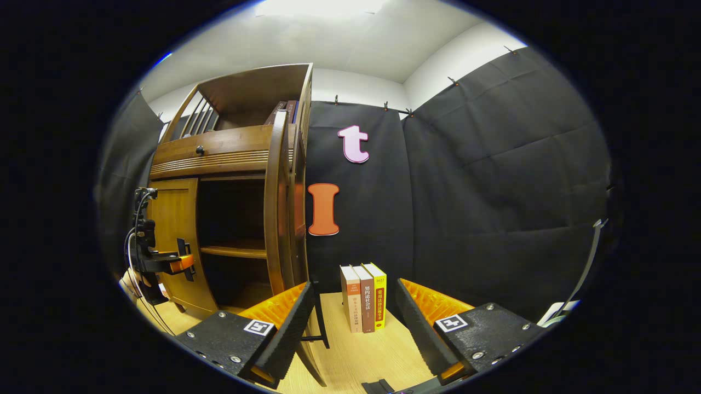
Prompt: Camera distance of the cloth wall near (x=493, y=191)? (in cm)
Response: 57.3 cm.

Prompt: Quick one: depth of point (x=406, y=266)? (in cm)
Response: 99.2 cm.

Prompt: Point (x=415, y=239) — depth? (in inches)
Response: 40.7 in.

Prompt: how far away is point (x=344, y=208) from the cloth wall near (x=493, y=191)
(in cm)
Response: 77.1 cm.

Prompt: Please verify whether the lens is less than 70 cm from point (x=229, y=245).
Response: Yes.

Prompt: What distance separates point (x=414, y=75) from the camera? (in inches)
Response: 67.2 in.

